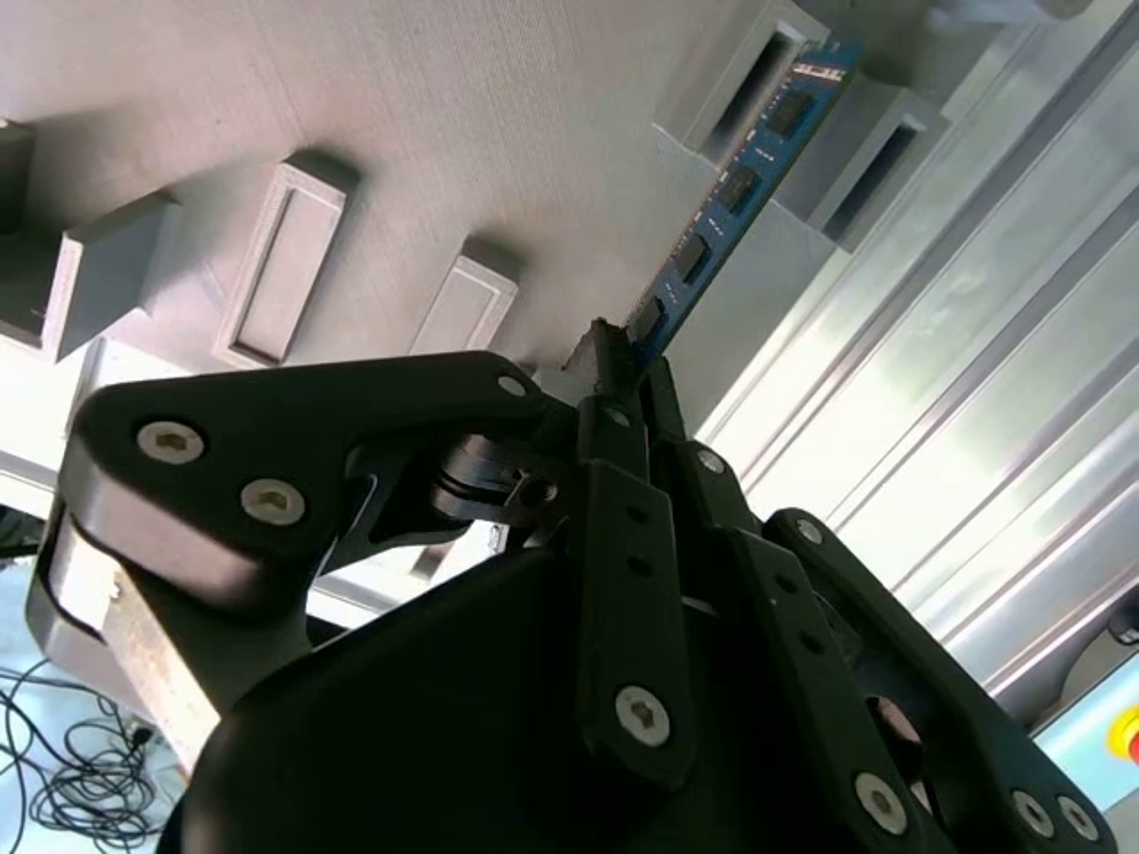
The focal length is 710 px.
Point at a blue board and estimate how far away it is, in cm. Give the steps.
Pixel: (815, 79)
Endpoints: (635, 356), (839, 43)
Apparent size = √((839 - 635)² + (356 - 43)²) = 374 px
Real size ≈ 7.3 cm
Depth = focal length · real size / apparent size = 710 · 7.3 / 374 = 13.9 cm
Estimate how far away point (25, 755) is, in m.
1.385
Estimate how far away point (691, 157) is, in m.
0.178
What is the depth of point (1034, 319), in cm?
21.3
